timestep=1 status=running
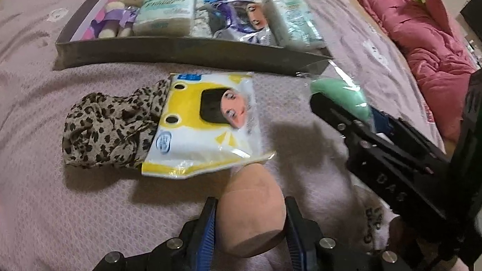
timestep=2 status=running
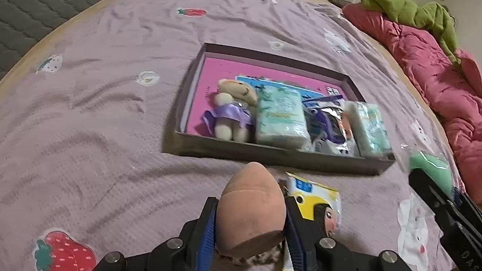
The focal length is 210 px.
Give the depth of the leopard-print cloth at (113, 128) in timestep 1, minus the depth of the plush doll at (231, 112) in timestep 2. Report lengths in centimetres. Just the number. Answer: -12.3
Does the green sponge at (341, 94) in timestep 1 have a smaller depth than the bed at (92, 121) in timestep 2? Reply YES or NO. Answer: YES
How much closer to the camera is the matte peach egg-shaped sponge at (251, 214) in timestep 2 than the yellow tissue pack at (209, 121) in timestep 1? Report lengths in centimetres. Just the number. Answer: 4.1
